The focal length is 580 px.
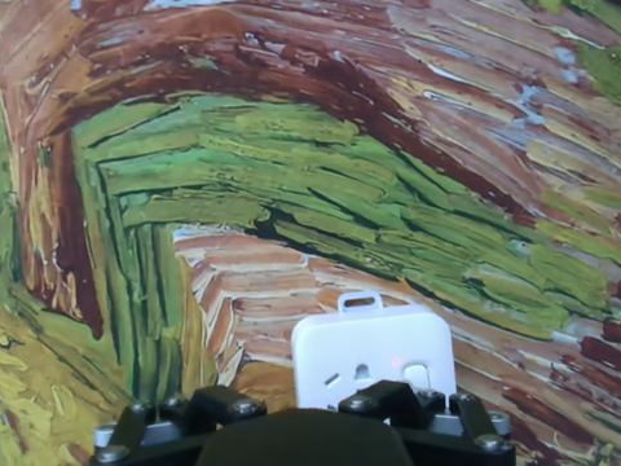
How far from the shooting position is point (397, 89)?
0.941 feet

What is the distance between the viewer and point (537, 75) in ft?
0.962

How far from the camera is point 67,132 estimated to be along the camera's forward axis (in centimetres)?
27.3

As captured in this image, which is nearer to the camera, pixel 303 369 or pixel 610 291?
pixel 303 369

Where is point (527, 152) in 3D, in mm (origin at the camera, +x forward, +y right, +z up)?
(294, 109, 41)

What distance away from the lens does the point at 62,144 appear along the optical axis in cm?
27.3

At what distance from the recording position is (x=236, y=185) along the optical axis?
11.07 inches

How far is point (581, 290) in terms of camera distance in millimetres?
300

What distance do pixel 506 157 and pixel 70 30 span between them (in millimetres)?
218

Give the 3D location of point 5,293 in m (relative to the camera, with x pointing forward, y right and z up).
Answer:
(0.273, -0.141, -0.028)

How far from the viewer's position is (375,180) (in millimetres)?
288

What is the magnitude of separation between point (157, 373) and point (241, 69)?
0.151 m

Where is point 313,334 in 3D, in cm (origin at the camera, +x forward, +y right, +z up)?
(26.0, 0.1, -4.5)

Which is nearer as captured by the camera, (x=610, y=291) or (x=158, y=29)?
(x=158, y=29)

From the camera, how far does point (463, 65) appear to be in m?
0.289

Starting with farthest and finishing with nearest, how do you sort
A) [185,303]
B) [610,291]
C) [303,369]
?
[610,291], [185,303], [303,369]

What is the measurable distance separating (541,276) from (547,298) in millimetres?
12

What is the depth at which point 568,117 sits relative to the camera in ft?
0.970

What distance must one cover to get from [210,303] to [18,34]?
0.498 feet

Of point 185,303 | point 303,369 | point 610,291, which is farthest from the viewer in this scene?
point 610,291

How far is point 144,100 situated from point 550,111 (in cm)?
20.0

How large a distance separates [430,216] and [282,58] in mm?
106
